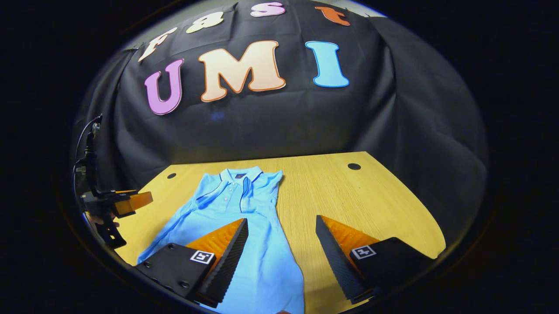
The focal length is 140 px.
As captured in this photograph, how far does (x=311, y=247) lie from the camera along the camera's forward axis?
22.8cm

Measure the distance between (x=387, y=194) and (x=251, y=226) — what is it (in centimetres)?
39.7

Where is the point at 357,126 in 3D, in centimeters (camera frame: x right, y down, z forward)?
(36.9, -18.6, 57.7)

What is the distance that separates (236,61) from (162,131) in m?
0.50

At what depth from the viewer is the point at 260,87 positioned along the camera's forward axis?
472 millimetres

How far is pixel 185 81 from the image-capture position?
0.41 meters

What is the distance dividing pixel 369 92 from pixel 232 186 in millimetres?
757

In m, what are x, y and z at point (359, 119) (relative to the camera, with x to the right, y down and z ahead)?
(0.374, -0.221, 0.559)

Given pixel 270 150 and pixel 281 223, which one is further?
pixel 270 150

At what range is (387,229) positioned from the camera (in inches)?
8.46

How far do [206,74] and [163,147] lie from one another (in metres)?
0.45

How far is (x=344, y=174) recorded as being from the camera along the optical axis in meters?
0.45

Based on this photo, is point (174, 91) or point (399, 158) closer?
point (174, 91)

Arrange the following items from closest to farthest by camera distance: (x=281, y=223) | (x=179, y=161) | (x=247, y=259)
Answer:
(x=247, y=259) → (x=281, y=223) → (x=179, y=161)

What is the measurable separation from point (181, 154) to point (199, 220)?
459 mm

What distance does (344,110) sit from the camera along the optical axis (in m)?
0.53

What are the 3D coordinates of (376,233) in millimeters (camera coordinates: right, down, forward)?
(217, 186, 219)

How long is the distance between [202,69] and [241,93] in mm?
238

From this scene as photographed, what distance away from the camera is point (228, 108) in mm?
503

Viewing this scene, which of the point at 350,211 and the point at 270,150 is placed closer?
the point at 350,211

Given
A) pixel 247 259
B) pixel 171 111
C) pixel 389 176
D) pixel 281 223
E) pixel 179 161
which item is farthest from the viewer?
pixel 179 161

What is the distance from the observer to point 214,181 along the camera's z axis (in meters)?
0.47

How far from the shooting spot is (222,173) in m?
0.51
